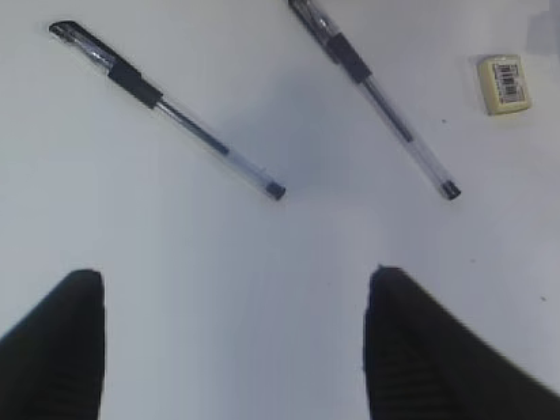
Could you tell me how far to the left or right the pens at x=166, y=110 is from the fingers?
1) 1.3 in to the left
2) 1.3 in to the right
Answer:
1) 1.3 in to the left
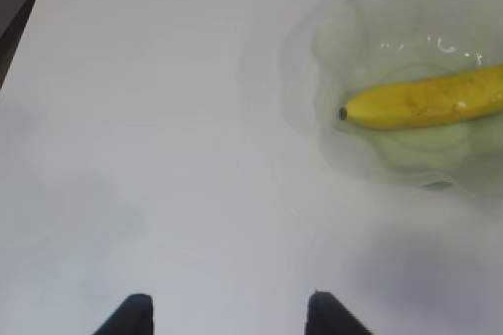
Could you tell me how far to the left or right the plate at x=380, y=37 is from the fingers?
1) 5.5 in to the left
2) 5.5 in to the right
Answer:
2) 5.5 in to the right
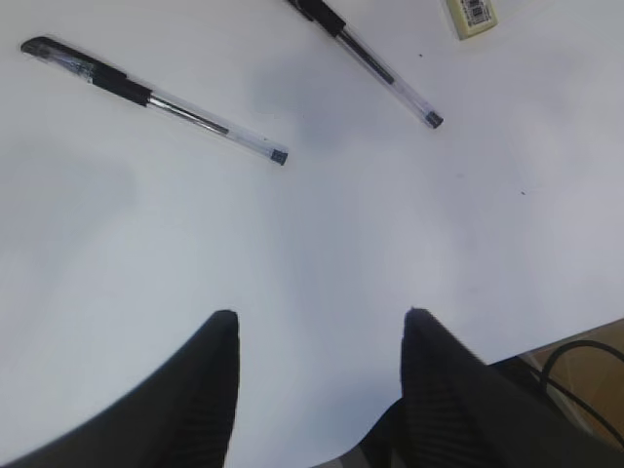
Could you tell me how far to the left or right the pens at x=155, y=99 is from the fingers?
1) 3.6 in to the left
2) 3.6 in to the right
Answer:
1) 3.6 in to the left
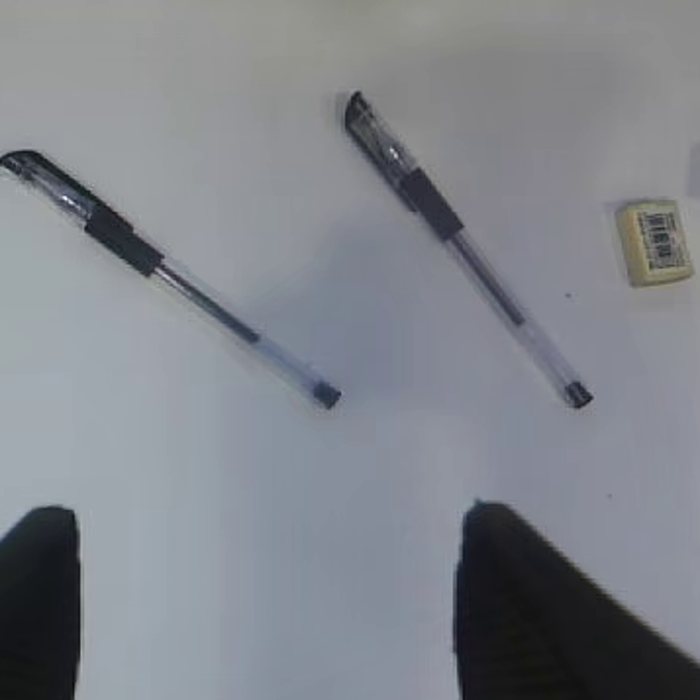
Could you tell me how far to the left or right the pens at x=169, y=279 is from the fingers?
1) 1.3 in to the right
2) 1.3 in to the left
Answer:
2) 1.3 in to the left
